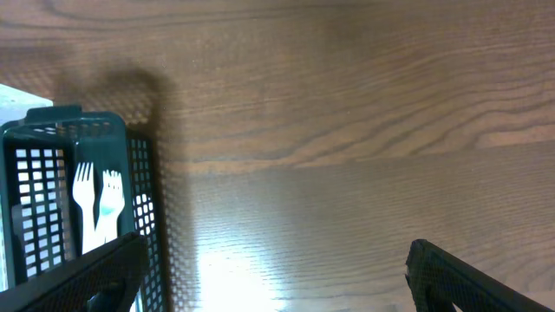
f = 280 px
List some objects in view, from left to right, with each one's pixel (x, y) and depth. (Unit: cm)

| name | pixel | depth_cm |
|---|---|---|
| black plastic basket | [41, 152] | 31.1 |
| white plastic fork | [83, 185] | 34.8 |
| white plastic fork | [112, 203] | 34.3 |

